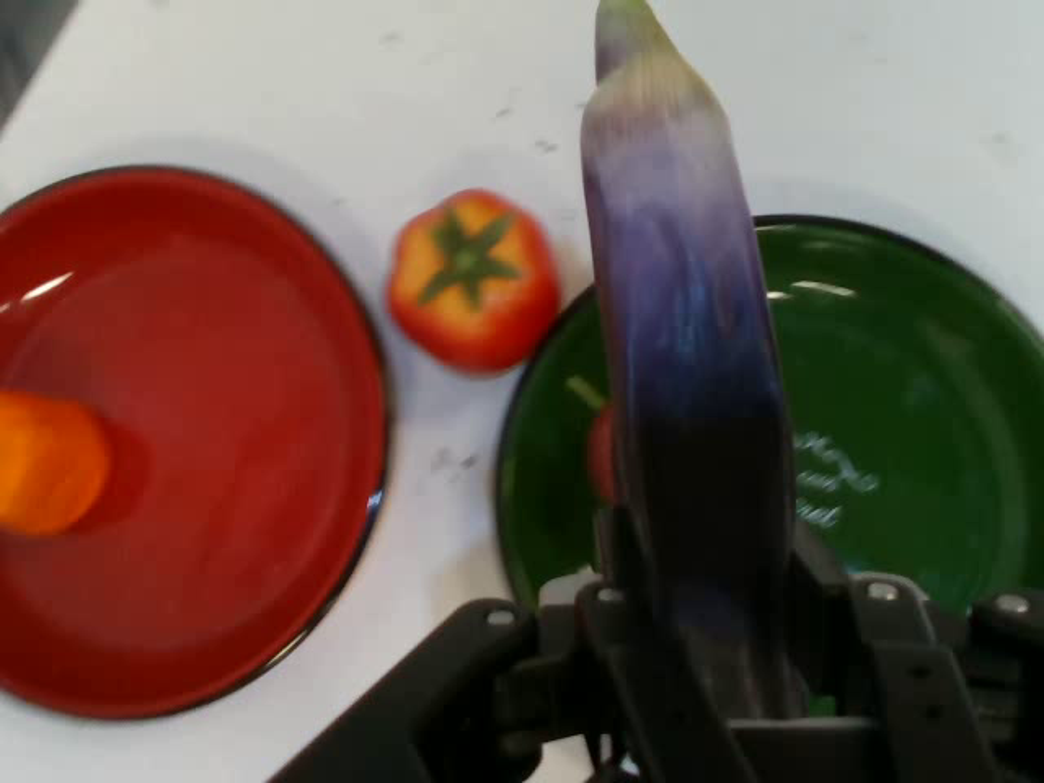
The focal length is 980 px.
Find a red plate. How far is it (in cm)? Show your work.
Location: (168, 302)
Opposite edges: (193, 173), (193, 703)
Size in the image = 703 - 173 = 530 px
True size: about 23.0 cm
Depth = focal length * true size / size in the image = 980 * 23.0 / 530 = 42.5 cm
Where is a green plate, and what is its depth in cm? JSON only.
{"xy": [915, 371], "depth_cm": 39.6}
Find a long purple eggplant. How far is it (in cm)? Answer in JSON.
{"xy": [702, 424], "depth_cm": 14.6}
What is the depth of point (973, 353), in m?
0.383
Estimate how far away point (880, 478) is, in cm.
39.5
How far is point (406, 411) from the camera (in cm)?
44.0
